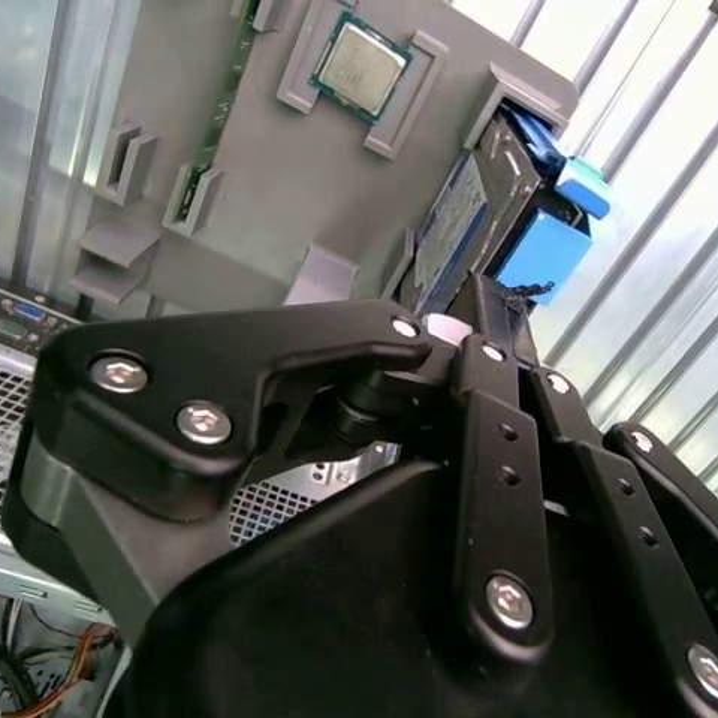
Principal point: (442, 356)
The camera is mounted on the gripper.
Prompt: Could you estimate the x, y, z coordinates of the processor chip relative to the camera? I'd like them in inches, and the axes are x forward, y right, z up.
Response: (11.0, -1.5, 5.4)

